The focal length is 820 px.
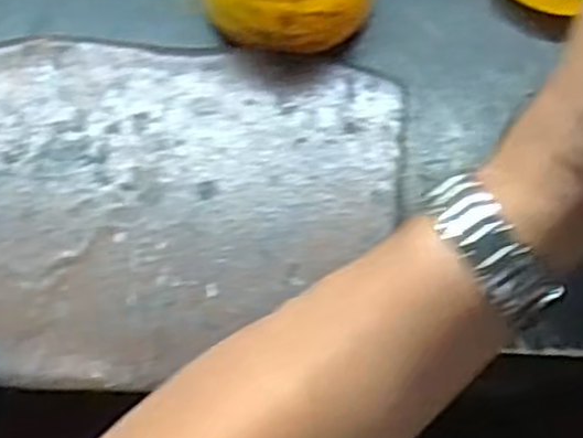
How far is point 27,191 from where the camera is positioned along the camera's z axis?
15.37 inches

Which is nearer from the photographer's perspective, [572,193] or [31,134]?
[572,193]

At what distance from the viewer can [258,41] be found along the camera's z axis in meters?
0.41

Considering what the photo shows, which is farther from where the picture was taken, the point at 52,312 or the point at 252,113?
the point at 252,113

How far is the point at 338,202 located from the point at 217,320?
0.08 metres

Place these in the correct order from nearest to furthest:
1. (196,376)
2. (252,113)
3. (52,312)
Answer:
(196,376) < (52,312) < (252,113)

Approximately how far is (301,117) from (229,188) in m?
0.05

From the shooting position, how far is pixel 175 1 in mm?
451

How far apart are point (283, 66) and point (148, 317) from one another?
143 mm

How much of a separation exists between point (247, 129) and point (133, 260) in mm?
85

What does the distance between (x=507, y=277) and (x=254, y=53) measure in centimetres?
20.9

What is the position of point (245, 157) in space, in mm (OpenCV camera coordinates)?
(-22, -30, 399)

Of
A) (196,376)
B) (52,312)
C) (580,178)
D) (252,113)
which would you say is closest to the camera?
(580,178)

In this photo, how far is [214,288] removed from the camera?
14.84 inches

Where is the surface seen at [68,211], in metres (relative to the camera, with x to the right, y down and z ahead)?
(-0.105, -0.004, 0.388)

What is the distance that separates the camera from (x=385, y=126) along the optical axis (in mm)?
406

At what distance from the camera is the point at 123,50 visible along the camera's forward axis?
0.42 meters

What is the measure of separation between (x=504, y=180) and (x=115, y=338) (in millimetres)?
195

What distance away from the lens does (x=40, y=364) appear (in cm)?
35.9

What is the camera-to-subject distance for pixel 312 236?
0.39 metres

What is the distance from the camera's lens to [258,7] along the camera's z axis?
38.3cm

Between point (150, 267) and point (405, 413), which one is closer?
point (405, 413)

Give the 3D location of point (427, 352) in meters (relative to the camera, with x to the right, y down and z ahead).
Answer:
(0.042, 0.041, 0.257)
